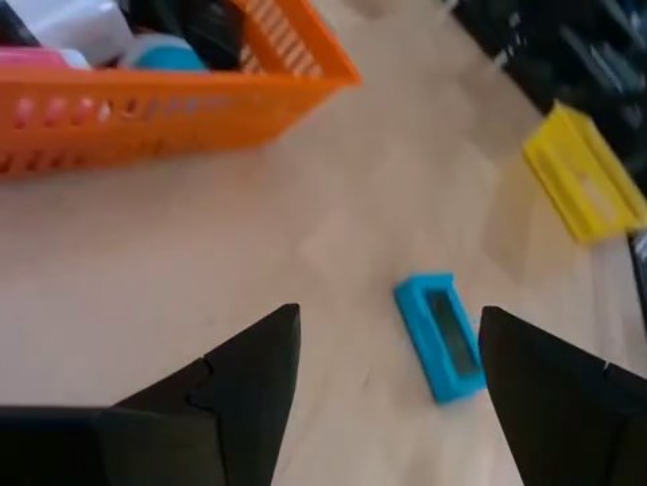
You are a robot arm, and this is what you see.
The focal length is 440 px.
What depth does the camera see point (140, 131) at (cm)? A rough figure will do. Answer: Point (140, 131) appears at a camera distance of 15cm.
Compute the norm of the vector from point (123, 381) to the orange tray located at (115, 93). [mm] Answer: The 3D distance between point (123, 381) and the orange tray located at (115, 93) comes to 84mm.
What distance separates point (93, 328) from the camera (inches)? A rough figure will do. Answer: Point (93, 328) appears at a camera distance of 5in.
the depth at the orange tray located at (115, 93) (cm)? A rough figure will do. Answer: Relative to the camera, the orange tray located at (115, 93) sits at a depth of 12cm.
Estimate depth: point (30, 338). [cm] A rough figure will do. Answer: The estimated depth of point (30, 338) from the camera is 13cm.
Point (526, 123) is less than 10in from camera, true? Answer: No.
